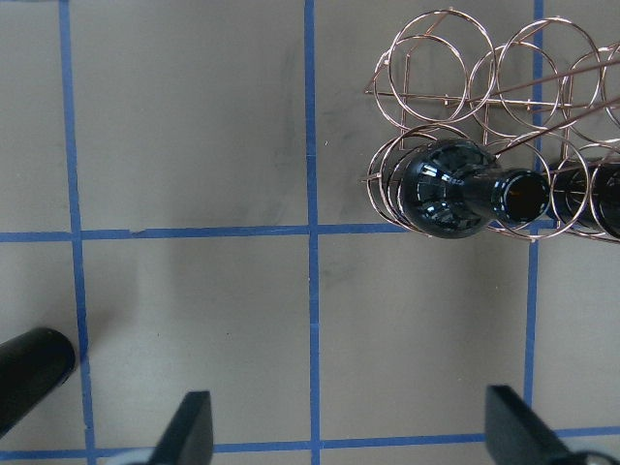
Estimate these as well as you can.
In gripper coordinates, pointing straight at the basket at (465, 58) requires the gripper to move up.
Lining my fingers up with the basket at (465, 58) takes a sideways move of 5.7 inches to the right.
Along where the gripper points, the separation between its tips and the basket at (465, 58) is 12.7 inches.
